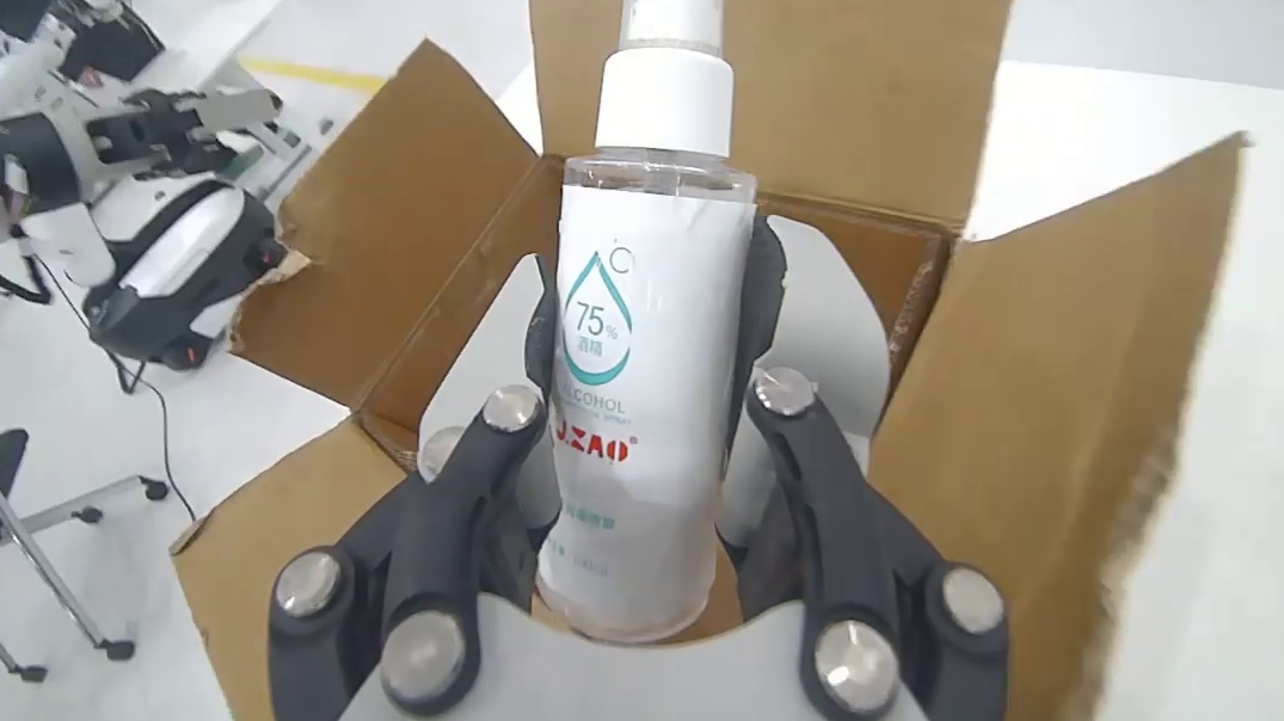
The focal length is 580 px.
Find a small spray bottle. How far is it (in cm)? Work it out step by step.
Pixel: (656, 219)
Edge pixels: (558, 262), (741, 280)
Apparent span = √((741 − 558)² + (280 − 262)²) = 184 px
Physical span ≈ 3.6 cm
Depth = focal length × physical span / apparent span = 580 × 3.6 / 184 = 11.3 cm
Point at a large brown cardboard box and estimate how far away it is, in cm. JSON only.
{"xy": [1023, 442], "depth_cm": 16.7}
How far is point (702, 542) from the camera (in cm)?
11.5
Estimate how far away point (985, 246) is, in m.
0.236
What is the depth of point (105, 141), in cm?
33.2
